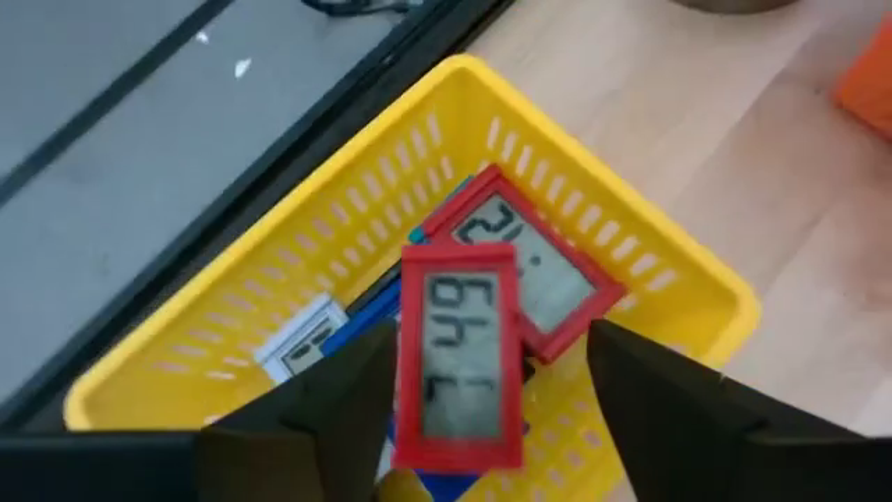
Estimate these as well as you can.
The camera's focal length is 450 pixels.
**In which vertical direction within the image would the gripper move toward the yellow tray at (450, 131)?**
up

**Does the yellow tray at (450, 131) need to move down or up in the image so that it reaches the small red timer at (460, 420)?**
down

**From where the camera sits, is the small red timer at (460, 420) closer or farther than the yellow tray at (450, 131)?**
closer

